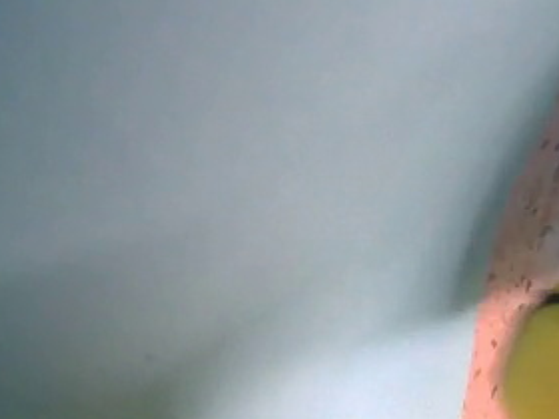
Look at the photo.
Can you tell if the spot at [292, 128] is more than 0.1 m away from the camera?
No.
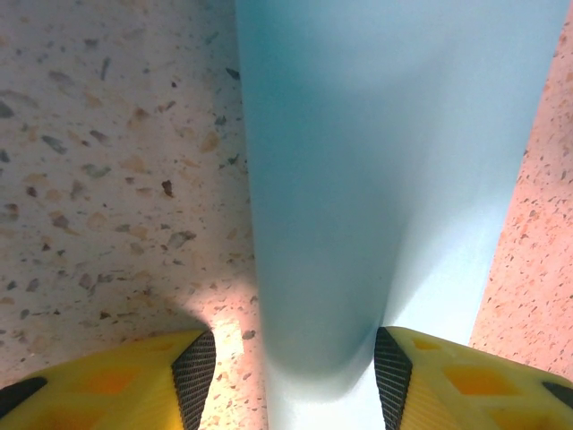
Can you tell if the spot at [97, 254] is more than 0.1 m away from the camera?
No.
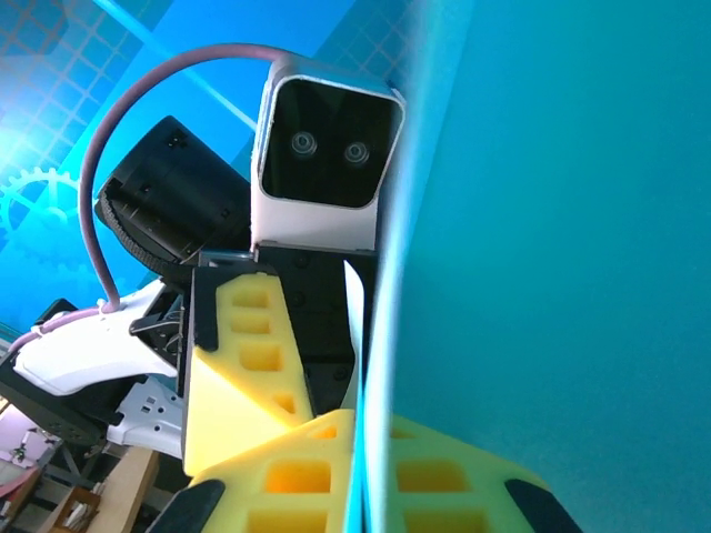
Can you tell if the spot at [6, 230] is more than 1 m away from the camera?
No.
